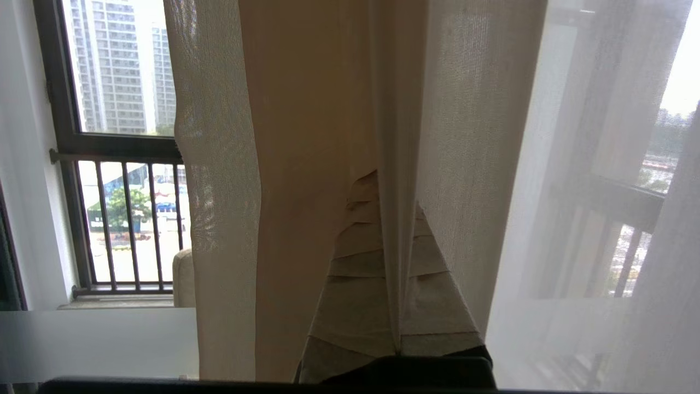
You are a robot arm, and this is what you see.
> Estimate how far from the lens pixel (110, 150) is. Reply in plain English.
182 centimetres or so.
